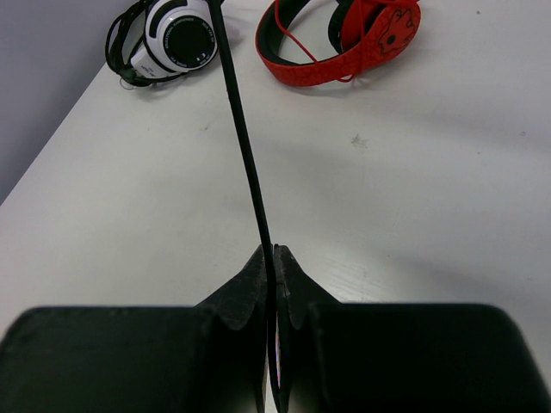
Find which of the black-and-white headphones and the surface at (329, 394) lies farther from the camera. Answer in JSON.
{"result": "black-and-white headphones"}
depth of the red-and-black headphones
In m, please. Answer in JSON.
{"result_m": 0.326}
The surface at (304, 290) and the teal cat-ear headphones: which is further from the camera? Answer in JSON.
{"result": null}
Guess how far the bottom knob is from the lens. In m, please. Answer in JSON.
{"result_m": null}
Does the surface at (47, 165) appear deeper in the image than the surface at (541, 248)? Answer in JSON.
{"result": true}
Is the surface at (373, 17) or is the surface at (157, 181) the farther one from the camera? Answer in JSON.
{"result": "surface at (157, 181)"}
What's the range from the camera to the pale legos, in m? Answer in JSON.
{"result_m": null}
